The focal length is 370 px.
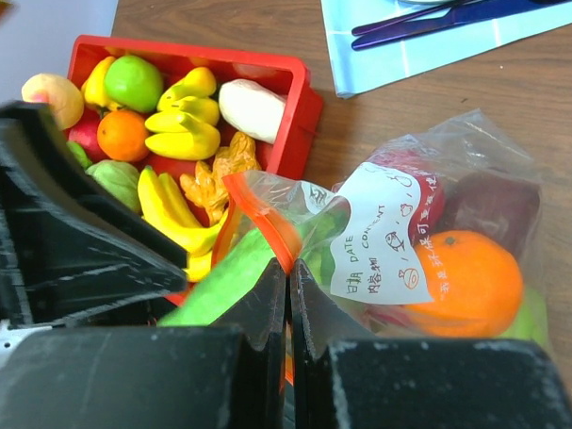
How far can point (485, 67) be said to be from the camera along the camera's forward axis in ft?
1.11

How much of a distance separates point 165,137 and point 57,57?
0.30 meters

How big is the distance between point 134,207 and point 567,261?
509 millimetres

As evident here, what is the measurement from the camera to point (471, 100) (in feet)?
1.12

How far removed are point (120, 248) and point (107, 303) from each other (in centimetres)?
3.2

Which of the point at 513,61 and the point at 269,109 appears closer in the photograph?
the point at 513,61

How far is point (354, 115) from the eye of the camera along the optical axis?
0.41m

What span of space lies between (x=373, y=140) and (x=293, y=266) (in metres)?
0.29

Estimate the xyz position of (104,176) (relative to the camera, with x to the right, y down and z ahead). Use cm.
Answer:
(-25.4, -5.3, 51.9)

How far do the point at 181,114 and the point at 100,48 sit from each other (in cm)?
25.7

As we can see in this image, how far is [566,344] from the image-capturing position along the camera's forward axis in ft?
0.97

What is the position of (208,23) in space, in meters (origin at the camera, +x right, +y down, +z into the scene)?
(-0.110, -0.273, 0.532)

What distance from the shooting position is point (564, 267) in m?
0.30

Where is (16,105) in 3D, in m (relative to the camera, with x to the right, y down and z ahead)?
(-0.135, -0.055, 0.186)

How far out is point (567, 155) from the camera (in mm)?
302

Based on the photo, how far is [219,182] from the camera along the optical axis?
1.545 feet

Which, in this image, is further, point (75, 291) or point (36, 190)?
point (75, 291)

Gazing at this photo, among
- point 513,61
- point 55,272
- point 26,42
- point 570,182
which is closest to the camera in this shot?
point 55,272

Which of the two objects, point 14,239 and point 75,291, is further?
point 75,291

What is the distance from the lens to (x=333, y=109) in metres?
0.42

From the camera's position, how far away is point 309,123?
40.4 centimetres

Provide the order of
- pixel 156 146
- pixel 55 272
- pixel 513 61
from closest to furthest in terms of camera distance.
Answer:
pixel 55 272 < pixel 513 61 < pixel 156 146

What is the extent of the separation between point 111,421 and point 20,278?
184mm
